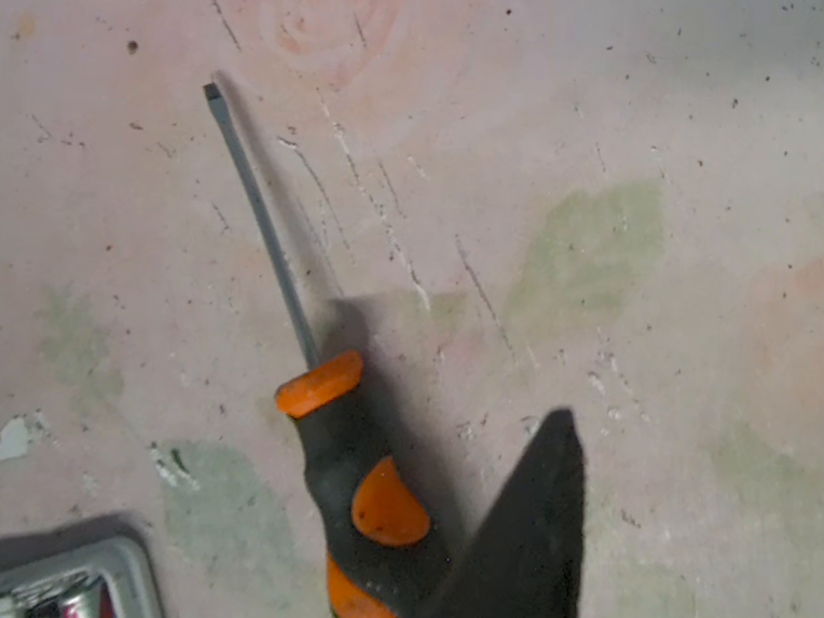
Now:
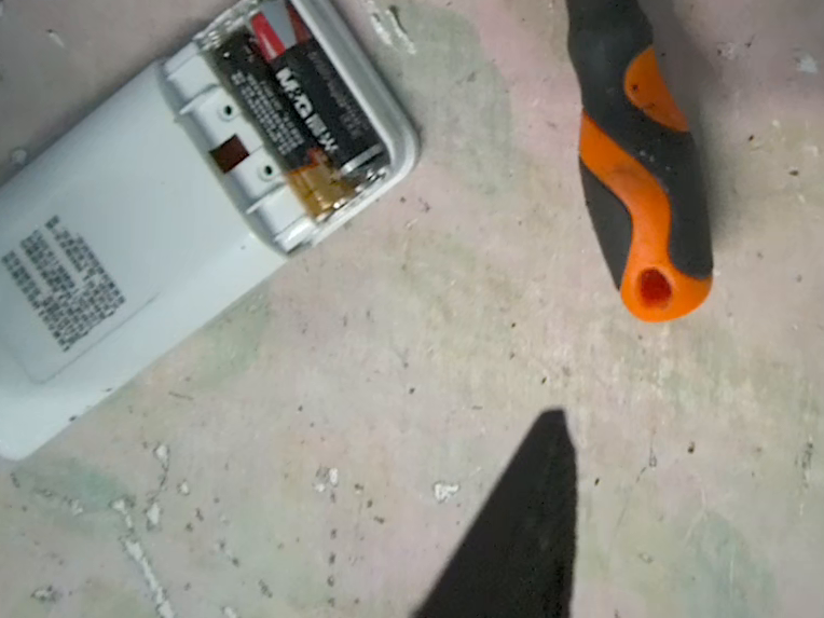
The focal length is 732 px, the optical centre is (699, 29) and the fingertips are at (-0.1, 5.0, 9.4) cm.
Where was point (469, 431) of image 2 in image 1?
out of view
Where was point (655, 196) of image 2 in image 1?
out of view
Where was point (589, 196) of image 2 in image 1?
out of view
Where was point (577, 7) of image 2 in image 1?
[307, 446]
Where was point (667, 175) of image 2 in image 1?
[395, 599]
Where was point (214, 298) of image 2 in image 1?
out of view
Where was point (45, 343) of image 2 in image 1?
out of view
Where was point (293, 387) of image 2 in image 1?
out of view
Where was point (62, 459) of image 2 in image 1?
out of view
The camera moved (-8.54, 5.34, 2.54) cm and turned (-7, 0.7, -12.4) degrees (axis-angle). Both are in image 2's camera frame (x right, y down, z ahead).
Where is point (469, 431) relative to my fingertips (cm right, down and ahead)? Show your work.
Match in image 1: out of view, so can't triangulate
Estimated depth: about 18.4 cm
Right of the camera: about -5.8 cm
Down from the camera: about 9.5 cm
Offset = (right, down, depth) - fingertips = (-5.8, 9.5, 18.4) - (-0.1, 5.0, 9.4) = (-5.7, 4.5, 9.0) cm
Between the fingers? no
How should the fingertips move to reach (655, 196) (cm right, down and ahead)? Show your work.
Match in image 1: out of view, so can't triangulate
Estimated depth: about 15.0 cm
Right of the camera: about -0.9 cm
Down from the camera: about 3.2 cm
Offset = (right, down, depth) - fingertips = (-0.9, 3.2, 15.0) - (-0.1, 5.0, 9.4) = (-0.8, -1.8, 5.6) cm
Between the fingers? no
